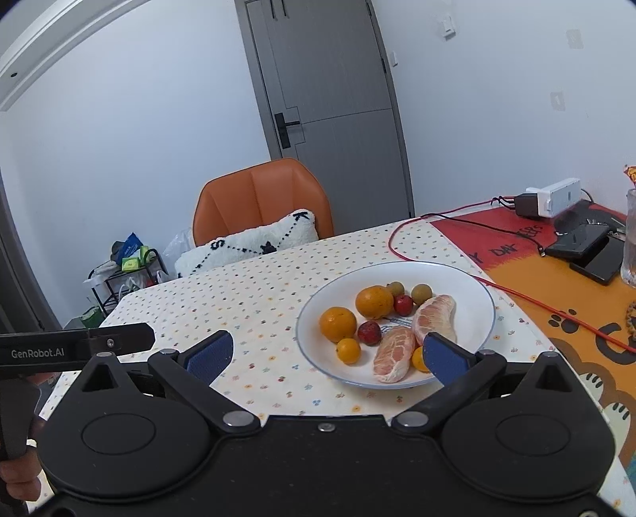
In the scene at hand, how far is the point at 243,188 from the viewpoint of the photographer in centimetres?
100.5

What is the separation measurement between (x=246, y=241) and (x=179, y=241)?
1028mm

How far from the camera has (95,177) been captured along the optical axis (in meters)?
1.644

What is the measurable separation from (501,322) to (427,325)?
0.091m

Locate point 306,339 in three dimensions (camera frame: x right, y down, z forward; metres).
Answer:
(-0.021, 0.077, 0.292)

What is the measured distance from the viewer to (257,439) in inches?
1.98

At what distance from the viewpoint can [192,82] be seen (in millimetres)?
1524

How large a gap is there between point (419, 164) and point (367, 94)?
572 millimetres

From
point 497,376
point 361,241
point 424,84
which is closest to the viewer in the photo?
point 497,376

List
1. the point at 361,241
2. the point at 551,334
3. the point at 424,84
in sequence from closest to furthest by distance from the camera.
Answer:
the point at 551,334, the point at 361,241, the point at 424,84

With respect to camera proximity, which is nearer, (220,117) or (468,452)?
(468,452)

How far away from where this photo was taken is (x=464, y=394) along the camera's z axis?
0.210ft

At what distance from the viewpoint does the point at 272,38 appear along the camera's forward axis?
1.466m

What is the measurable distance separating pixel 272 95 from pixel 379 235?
1.517 metres

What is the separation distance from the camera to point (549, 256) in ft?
1.218

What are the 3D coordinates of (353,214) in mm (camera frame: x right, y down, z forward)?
(179, -326, 2019)

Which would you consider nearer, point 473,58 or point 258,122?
point 473,58

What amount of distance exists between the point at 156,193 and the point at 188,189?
252 millimetres

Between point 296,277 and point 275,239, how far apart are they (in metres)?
0.465

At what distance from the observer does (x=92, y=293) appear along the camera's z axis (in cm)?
180.2

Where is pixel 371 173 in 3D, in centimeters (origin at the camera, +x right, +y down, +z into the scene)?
(29.9, -59.2, 191.5)

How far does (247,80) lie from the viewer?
157.8 centimetres

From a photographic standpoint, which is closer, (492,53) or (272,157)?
(492,53)
